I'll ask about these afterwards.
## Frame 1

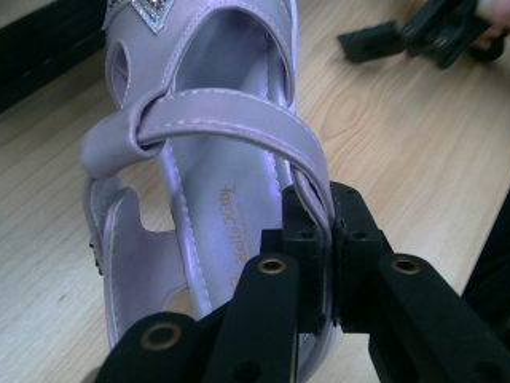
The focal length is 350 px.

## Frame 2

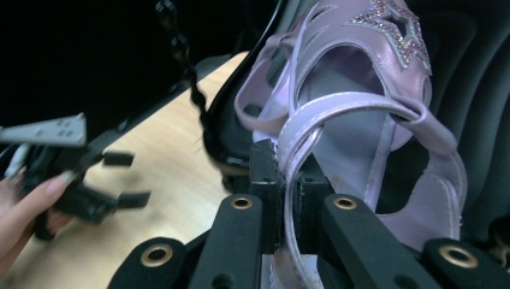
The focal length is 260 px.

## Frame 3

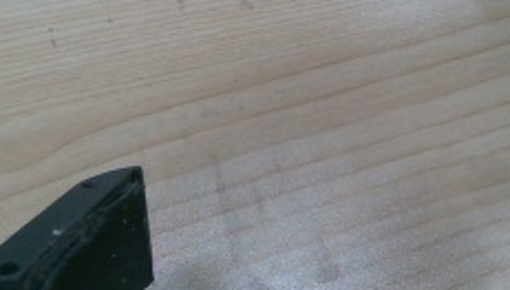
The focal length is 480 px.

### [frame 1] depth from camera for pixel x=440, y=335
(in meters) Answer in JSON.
{"estimate_m": 0.052}

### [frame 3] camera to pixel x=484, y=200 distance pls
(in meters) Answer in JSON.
{"estimate_m": 0.120}

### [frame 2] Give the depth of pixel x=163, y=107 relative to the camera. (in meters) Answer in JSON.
{"estimate_m": 0.538}

